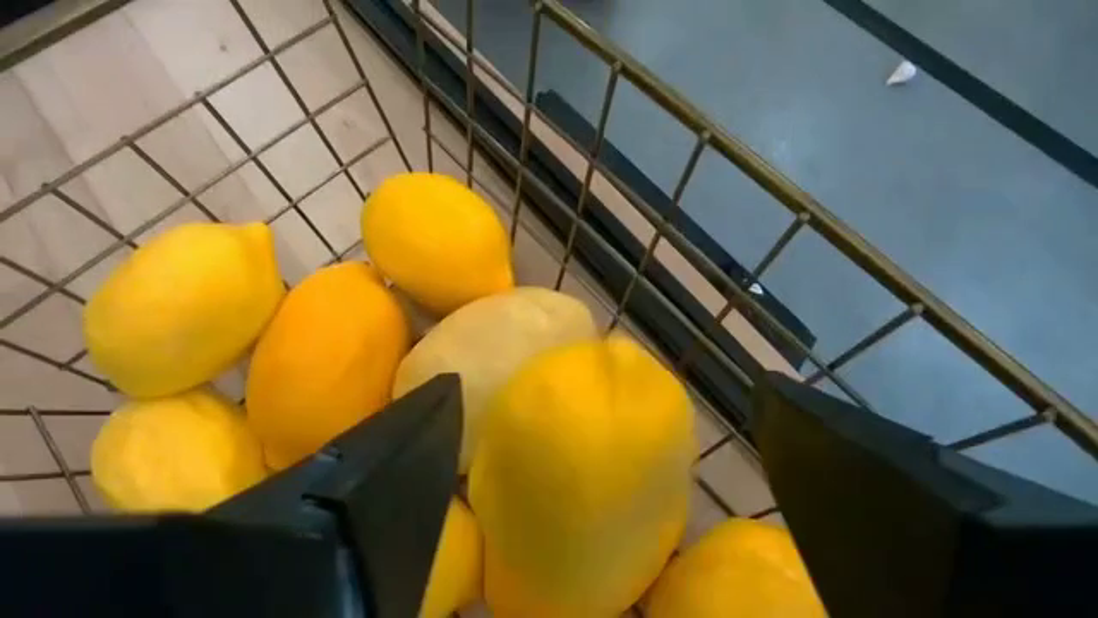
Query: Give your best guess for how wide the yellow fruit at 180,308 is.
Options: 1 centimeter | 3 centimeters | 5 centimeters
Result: 5 centimeters
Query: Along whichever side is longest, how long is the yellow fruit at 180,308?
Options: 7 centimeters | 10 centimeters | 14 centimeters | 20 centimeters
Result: 7 centimeters
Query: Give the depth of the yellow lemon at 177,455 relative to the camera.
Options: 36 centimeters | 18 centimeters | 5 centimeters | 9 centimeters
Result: 18 centimeters
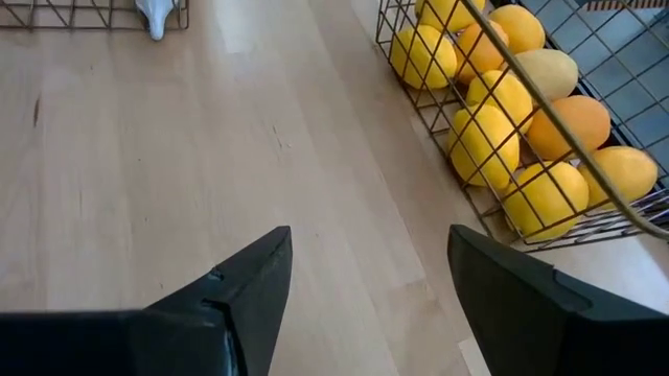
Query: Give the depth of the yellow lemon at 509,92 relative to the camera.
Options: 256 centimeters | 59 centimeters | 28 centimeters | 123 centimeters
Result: 28 centimeters
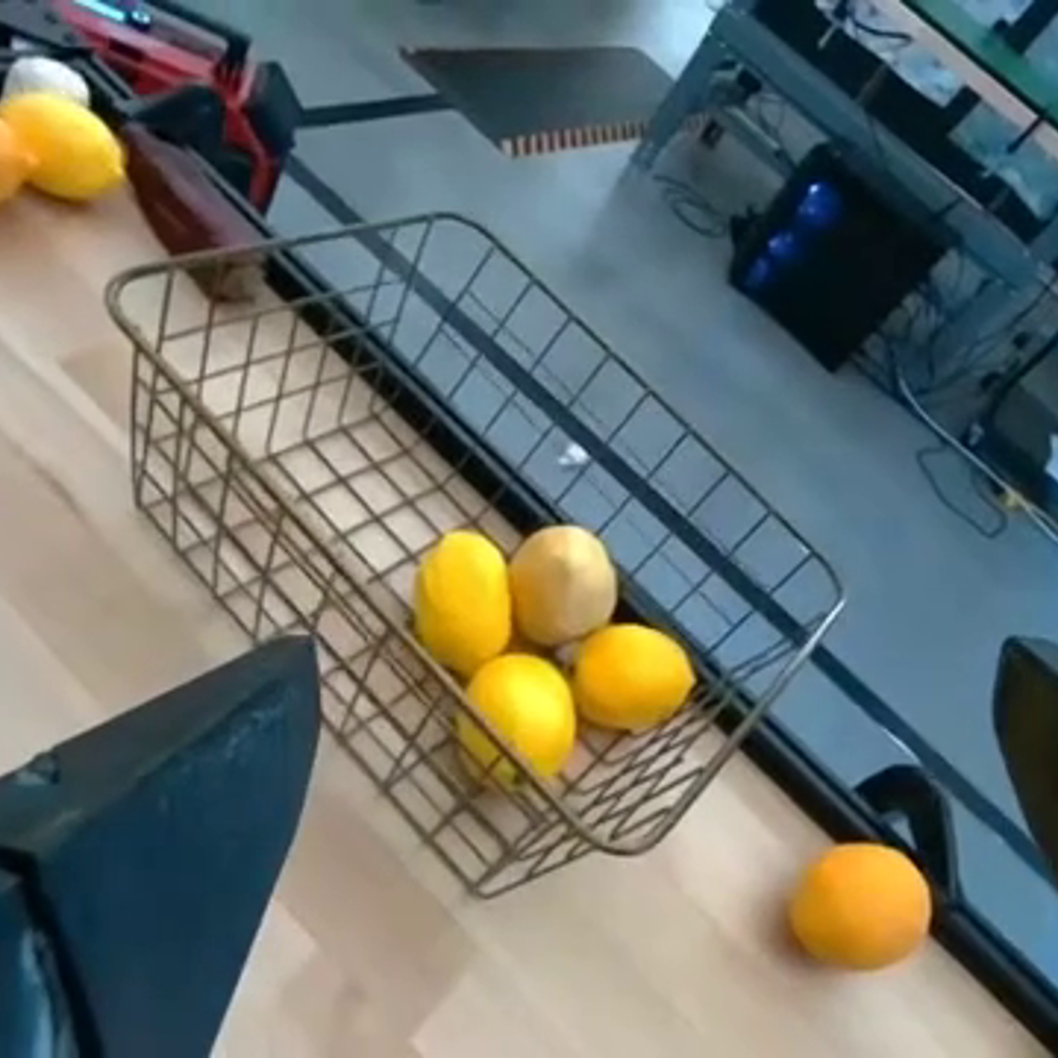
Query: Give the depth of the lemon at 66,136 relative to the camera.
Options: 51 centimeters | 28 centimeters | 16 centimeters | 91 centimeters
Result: 51 centimeters
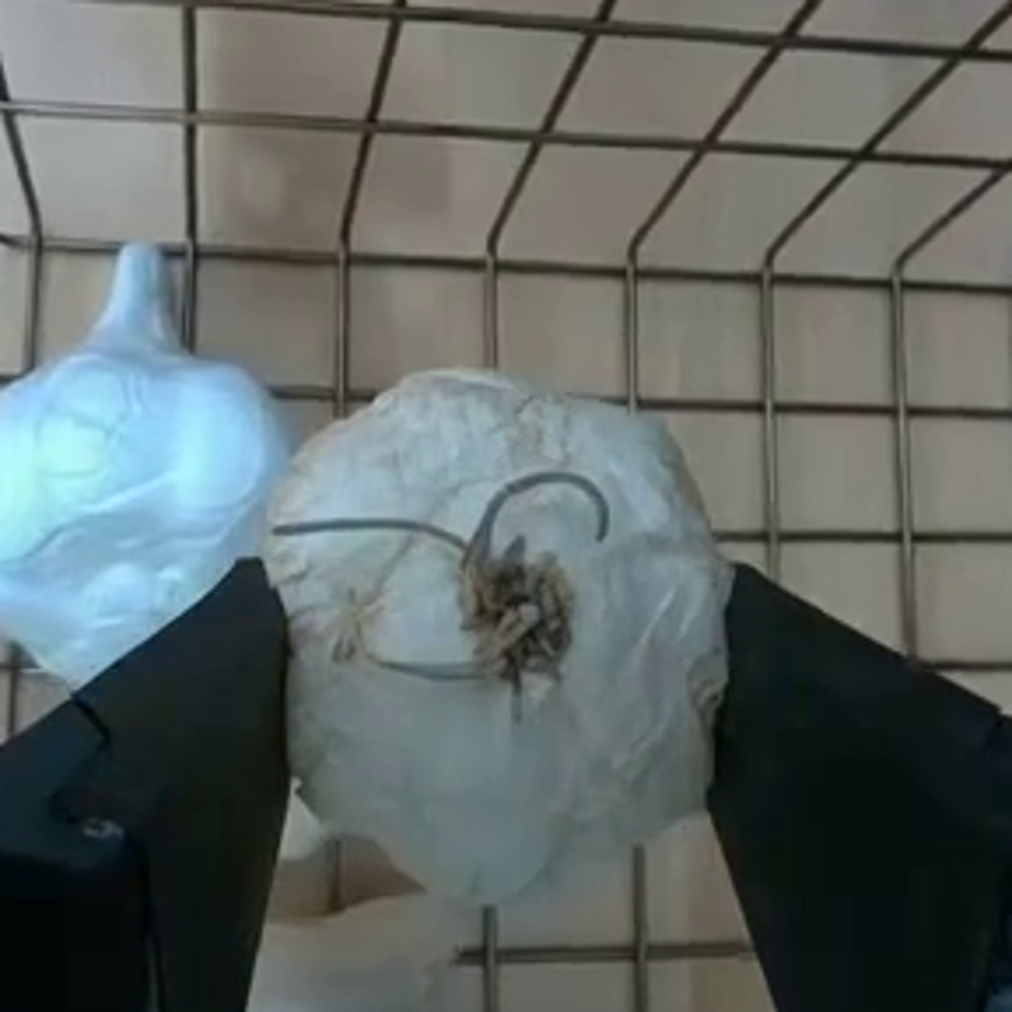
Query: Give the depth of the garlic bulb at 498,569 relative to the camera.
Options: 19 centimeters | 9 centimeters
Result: 9 centimeters
